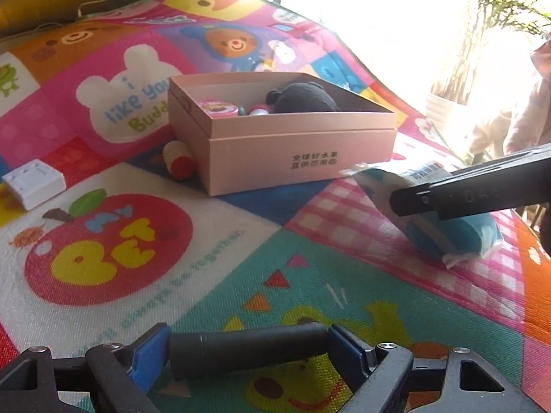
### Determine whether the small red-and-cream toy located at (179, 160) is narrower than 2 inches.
Yes.

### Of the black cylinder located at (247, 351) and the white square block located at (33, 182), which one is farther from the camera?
The white square block is the more distant one.

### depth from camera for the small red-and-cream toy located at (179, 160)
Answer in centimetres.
29.6 centimetres, roughly.

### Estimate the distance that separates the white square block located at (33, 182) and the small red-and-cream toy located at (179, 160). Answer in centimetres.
My estimate is 14.7 centimetres.

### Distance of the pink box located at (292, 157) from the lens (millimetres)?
Somewhere near 285 millimetres.

